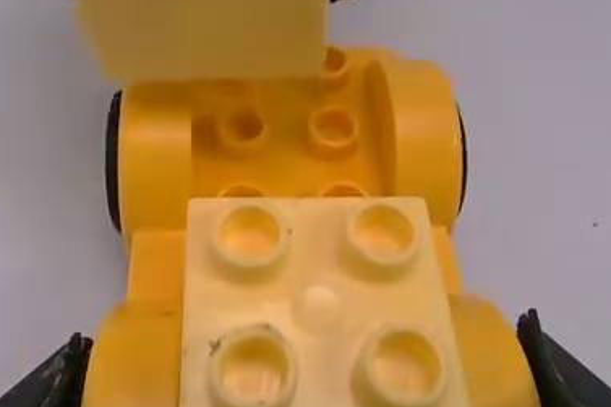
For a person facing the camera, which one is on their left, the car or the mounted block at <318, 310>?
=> The mounted block.
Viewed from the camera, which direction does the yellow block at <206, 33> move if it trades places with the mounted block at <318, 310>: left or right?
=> Right.
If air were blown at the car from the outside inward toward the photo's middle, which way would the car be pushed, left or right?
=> Right.
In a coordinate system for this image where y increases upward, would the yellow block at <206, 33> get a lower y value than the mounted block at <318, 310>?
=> No.
